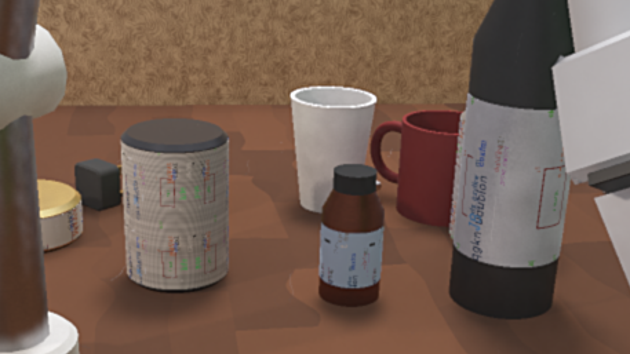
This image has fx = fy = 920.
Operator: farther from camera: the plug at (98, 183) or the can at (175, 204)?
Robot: the plug
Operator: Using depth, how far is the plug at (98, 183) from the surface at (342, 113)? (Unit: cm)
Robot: approx. 21.5 centimetres
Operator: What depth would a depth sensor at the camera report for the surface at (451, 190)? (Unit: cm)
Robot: approx. 78.4 centimetres
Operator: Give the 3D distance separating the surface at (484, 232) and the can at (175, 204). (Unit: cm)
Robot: approx. 21.0 centimetres
